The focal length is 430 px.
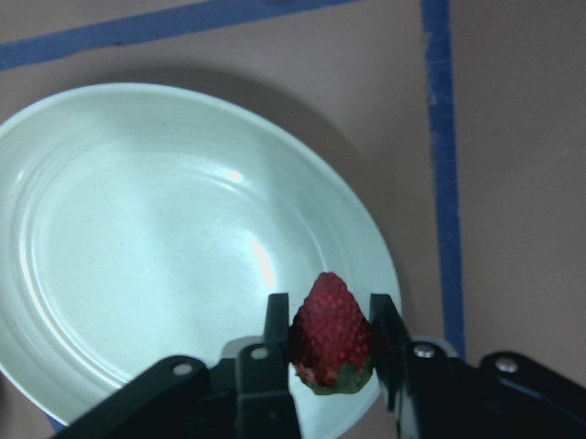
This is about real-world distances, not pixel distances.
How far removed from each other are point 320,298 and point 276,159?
0.189 feet

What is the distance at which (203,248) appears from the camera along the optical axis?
0.657 ft

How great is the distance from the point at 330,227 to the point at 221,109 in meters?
0.066

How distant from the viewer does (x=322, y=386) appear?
13.6cm

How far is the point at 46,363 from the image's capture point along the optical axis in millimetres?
223

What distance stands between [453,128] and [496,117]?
0.017 metres

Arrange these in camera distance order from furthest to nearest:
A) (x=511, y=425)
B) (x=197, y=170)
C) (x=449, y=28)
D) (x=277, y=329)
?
(x=197, y=170), (x=449, y=28), (x=277, y=329), (x=511, y=425)

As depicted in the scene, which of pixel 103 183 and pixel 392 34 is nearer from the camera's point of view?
pixel 392 34

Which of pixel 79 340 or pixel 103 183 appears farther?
pixel 79 340

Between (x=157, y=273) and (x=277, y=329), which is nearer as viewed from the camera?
(x=277, y=329)

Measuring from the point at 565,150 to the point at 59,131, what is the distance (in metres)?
0.205

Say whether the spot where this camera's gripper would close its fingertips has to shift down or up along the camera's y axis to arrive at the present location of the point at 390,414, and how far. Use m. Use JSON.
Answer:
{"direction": "down", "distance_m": 0.072}

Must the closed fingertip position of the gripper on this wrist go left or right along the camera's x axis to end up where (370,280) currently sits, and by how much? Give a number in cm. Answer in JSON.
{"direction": "right", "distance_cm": 1.9}

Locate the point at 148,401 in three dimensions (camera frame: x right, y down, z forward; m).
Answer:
(-0.033, 0.041, 0.094)

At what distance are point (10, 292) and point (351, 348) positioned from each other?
0.174 meters

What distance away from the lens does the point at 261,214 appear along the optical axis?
7.45 inches

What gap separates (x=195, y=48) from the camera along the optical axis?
0.168 meters

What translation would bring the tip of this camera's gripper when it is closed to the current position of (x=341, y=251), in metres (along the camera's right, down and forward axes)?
(0.007, -0.024, 0.026)

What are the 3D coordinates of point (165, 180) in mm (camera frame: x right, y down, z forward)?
(-59, -16, 188)

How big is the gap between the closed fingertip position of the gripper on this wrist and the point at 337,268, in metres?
0.036

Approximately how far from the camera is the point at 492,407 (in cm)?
10.1

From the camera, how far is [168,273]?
208mm

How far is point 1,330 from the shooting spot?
21.1 cm

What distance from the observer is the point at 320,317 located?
142 millimetres

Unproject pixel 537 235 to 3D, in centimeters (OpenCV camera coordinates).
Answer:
(10.5, 0.8, 18.9)

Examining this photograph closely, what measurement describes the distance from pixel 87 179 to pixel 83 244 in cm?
3.4

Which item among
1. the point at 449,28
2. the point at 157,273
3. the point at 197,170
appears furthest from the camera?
the point at 157,273
